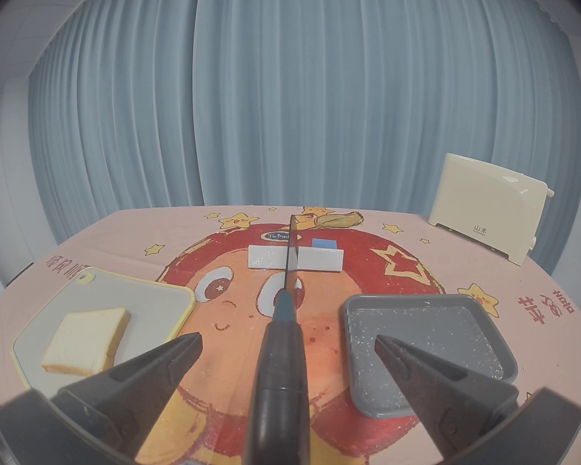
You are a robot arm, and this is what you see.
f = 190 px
Query: distance camera point (x=186, y=250)
I need it in inches.
Result: 10.5 inches.
Query: Estimate depth: point (x=240, y=203). I need it in inches.
Result: 38.2 inches.
Query: What's the distance from my viewpoint to point (x=145, y=338) (inches)?
Result: 4.8 inches.
Query: distance camera the grey square plate at pixel (x=433, y=336)
I need it in inches.
Result: 4.7 inches.
Query: which one is more distant point (x=138, y=322) or point (x=233, y=96)
Result: Point (x=233, y=96).
